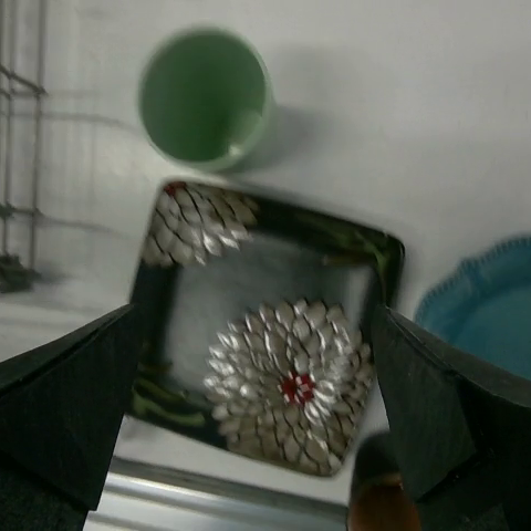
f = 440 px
How far ahead along the tool axis is the blue bowl located at column 529, row 304 from the TCP, in mm? Roughly is fine. Don't use digits.
Ninety-seven millimetres

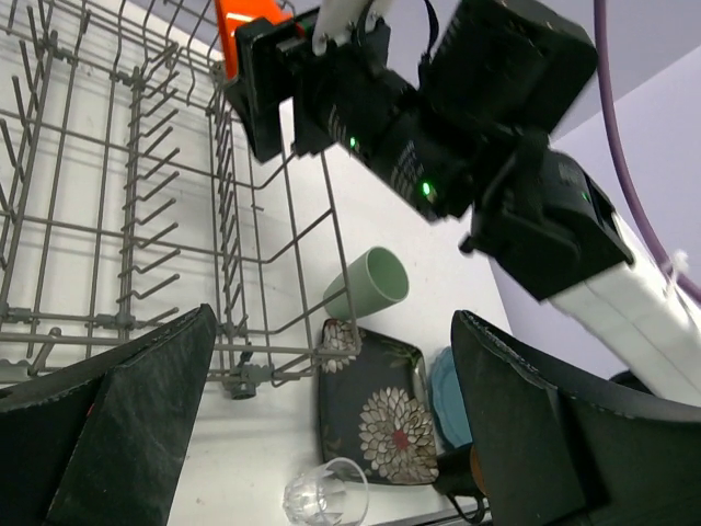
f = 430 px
How far ahead along the tool axis is the black square flowered plate located at column 376, row 422 from the TCP, in mm? Roughly is fine. Don't use digits.
One hundred fifteen millimetres

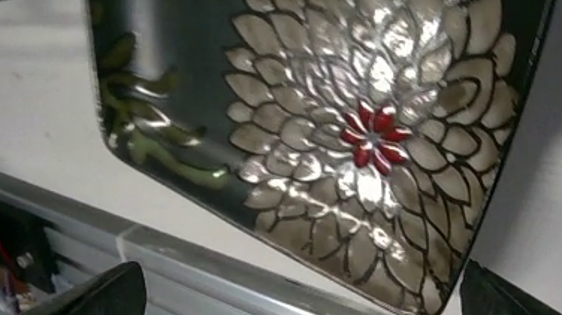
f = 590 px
How far ahead along the tool axis is the plate located at column 317, row 21 from the TCP, in mm? Roughly is fine. Don't use digits.
Ninety-nine millimetres

